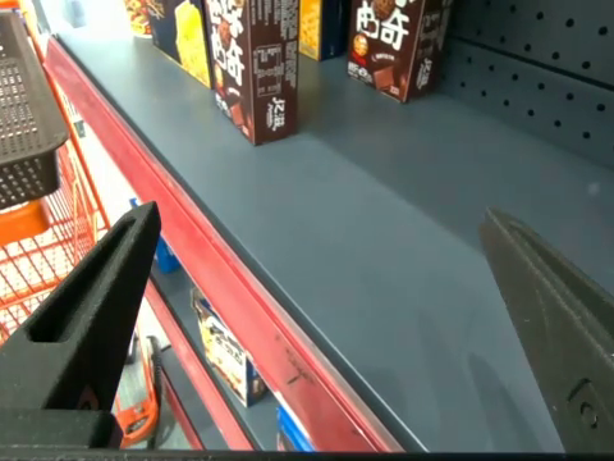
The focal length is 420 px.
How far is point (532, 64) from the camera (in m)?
0.363
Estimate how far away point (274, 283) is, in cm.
26.4
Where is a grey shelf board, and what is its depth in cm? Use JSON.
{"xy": [343, 205], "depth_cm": 31.4}
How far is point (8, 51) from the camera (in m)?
0.751
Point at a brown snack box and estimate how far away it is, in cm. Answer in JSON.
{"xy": [398, 27], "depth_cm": 38.9}
